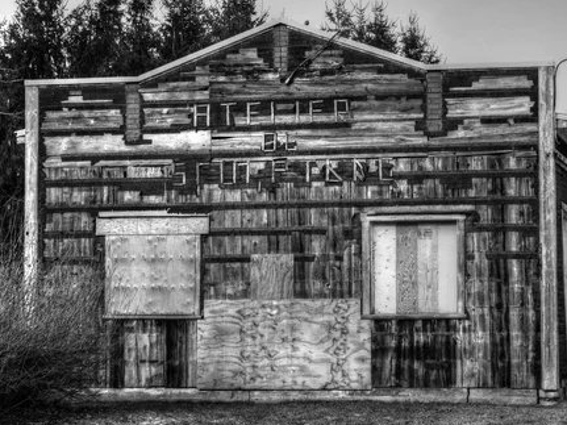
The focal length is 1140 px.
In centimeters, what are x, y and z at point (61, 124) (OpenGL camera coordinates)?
(-326, 129, -1679)

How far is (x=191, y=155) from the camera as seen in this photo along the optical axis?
16501 mm

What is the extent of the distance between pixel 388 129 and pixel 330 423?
458 cm

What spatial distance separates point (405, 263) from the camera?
15835 mm

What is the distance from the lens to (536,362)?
15386 millimetres

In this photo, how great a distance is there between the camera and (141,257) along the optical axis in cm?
1644

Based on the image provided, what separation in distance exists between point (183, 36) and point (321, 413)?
24.9m

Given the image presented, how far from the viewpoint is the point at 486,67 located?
51.9ft

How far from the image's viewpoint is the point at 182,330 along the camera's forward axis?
16.3 meters

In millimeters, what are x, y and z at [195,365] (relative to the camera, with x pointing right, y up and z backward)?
(-1251, -2167, -16226)

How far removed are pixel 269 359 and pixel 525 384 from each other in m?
3.56

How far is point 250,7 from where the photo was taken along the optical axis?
38859 mm

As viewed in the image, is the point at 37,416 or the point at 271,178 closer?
the point at 37,416

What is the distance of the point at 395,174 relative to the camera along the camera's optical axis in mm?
15967

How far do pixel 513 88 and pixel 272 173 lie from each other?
3.58 meters

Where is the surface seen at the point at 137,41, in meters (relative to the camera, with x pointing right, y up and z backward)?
(-4.76, 5.57, -37.23)

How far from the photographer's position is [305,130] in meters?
16.3

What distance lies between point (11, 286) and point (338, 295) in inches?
198

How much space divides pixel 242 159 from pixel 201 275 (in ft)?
5.77

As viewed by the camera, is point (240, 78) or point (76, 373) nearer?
point (76, 373)
